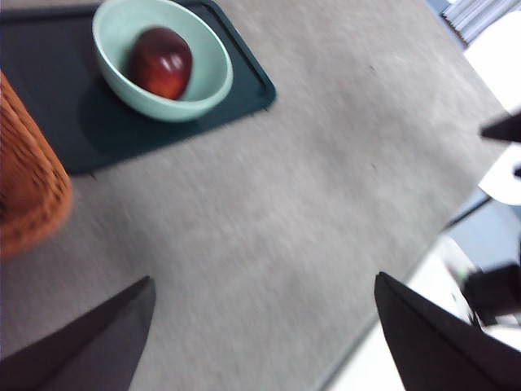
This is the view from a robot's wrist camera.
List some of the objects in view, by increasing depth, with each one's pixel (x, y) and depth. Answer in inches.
1. brown wicker basket: [36, 189]; 9.2 in
2. dark red apple: [159, 62]; 12.6 in
3. dark green tray: [47, 55]; 13.0 in
4. light green bowl: [116, 24]; 13.2 in

